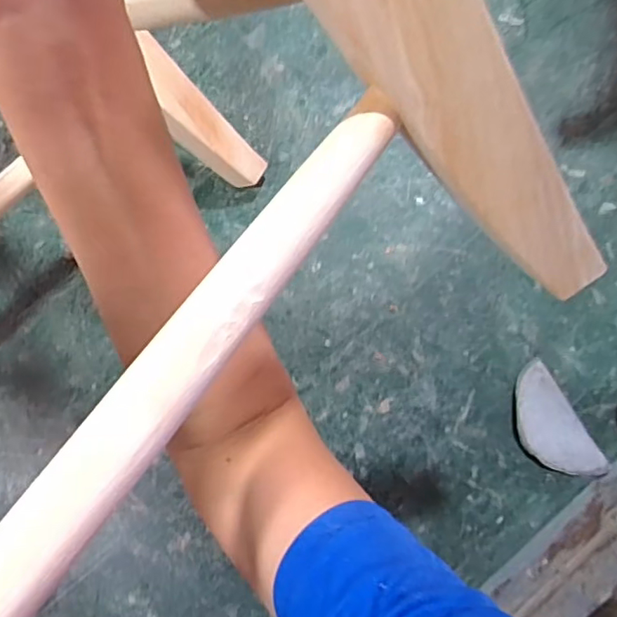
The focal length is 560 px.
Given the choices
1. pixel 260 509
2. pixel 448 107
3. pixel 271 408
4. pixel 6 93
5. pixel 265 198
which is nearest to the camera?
pixel 6 93

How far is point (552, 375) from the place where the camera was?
54.4 cm

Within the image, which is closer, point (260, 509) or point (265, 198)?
point (260, 509)

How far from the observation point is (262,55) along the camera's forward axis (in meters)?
0.614

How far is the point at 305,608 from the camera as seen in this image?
0.721 feet

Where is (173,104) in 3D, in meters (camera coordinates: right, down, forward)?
(-0.119, -0.179, 0.491)

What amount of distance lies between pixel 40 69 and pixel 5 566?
15.8cm

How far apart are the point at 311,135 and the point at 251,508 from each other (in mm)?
439

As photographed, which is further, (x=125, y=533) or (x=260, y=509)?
(x=125, y=533)

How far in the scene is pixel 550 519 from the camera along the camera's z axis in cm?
52.6

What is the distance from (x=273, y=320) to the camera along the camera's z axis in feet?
1.852

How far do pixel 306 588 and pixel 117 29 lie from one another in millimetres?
224

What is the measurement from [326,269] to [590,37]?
1.249ft

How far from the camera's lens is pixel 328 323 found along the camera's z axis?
0.564m

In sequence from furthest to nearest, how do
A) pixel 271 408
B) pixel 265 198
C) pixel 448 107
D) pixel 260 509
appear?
pixel 265 198 > pixel 271 408 > pixel 260 509 > pixel 448 107

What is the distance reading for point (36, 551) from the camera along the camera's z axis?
0.528 ft

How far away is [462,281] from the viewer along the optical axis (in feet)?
1.855

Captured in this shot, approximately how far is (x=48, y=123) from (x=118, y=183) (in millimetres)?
31

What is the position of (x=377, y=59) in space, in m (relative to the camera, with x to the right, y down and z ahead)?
(0.025, -0.088, 0.197)

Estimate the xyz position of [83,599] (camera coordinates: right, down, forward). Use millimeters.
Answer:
(-212, 274, 523)

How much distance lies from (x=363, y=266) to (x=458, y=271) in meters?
0.096

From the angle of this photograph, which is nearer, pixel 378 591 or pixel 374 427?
pixel 378 591

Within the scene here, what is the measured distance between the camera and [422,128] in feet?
0.712
